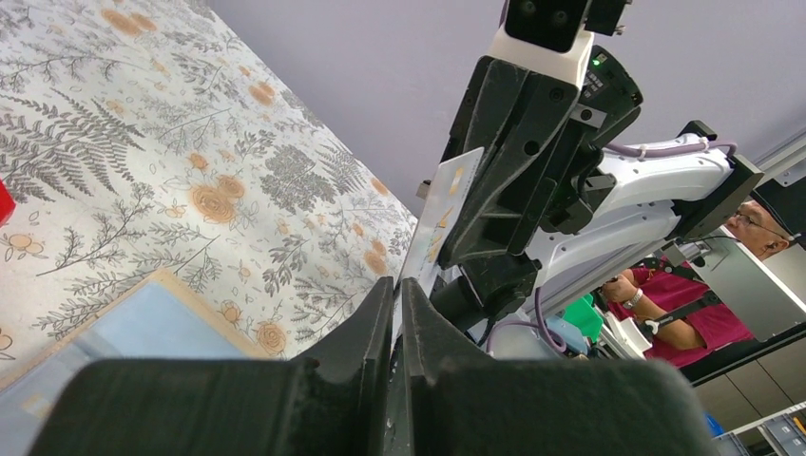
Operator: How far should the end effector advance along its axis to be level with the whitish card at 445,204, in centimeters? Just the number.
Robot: 3.1
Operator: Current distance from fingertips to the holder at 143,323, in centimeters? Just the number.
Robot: 19.5
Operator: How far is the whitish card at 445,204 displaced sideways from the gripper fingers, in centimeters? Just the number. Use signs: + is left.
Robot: -1.8
